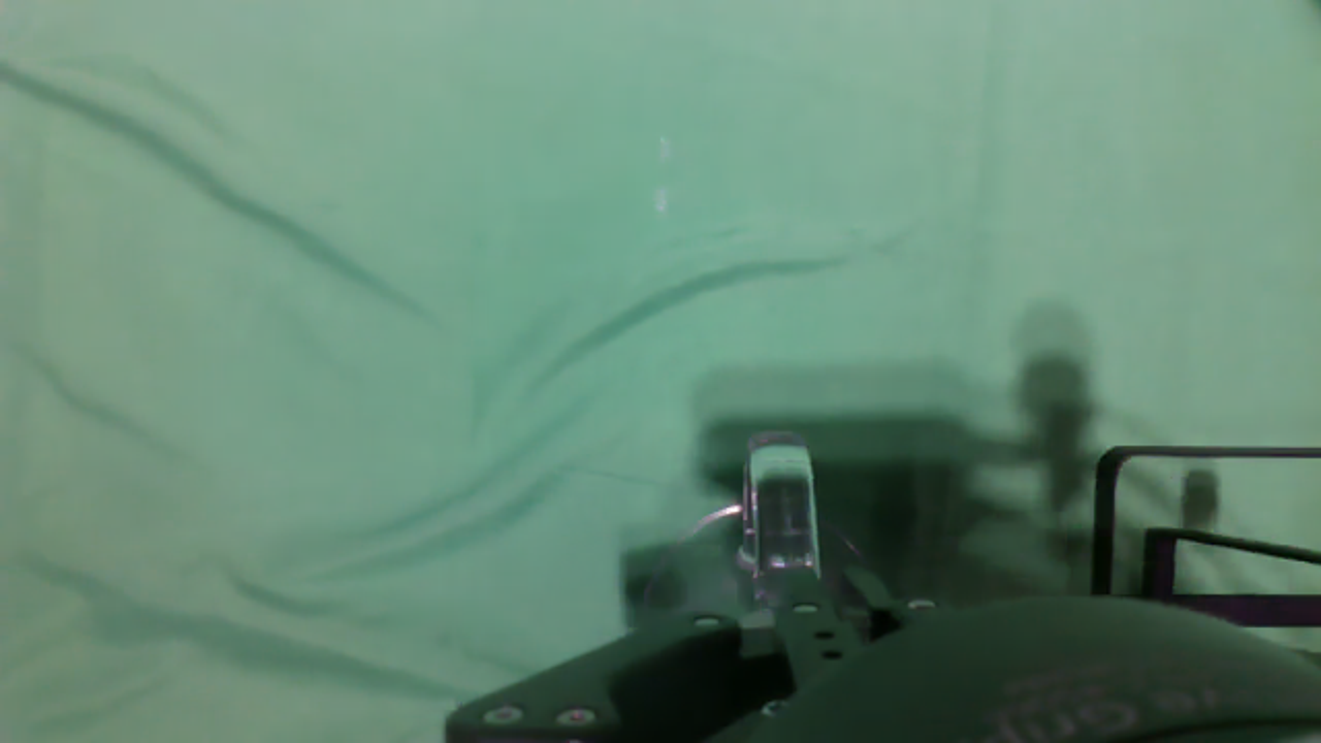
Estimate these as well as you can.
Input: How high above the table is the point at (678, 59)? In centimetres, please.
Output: 0.0
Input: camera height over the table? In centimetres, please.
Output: 34.3
